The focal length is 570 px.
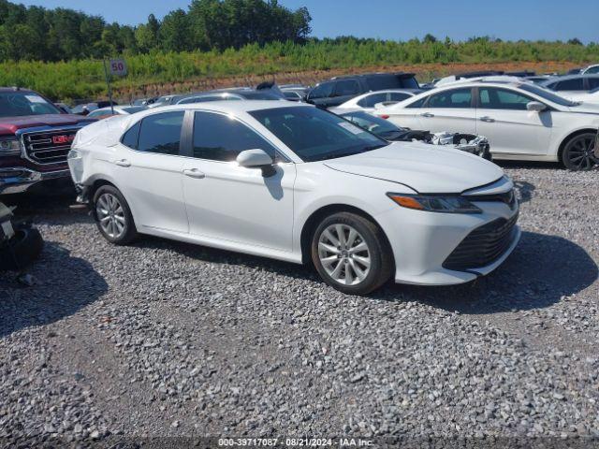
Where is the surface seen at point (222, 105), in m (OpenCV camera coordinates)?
(-0.76, -1.18, 5.57)

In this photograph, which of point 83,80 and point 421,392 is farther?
point 83,80

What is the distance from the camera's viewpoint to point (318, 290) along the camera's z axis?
15.6 ft

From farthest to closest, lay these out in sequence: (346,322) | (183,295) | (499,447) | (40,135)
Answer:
1. (40,135)
2. (183,295)
3. (346,322)
4. (499,447)

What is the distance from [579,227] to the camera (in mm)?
6035

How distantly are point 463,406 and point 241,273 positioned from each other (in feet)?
8.77

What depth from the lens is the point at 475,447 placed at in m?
2.81

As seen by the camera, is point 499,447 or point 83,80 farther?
point 83,80

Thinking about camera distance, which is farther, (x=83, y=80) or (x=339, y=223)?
(x=83, y=80)

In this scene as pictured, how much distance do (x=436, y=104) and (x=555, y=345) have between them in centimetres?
729

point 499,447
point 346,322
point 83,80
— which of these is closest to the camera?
point 499,447

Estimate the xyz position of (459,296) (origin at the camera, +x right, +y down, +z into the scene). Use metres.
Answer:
(1.27, 0.58, 4.50)

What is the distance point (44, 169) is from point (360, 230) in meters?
5.42

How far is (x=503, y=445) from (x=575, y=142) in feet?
24.4

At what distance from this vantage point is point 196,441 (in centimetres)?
301

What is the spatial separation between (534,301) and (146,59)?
5476 centimetres

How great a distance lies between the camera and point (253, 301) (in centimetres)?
467

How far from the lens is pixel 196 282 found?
5.17m

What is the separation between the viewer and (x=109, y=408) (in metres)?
3.34

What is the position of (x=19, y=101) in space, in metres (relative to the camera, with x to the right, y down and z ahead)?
(-4.49, -1.97, 9.05)

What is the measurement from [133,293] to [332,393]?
2397 millimetres

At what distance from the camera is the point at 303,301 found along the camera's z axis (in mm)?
4586

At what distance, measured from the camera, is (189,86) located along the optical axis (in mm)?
47125
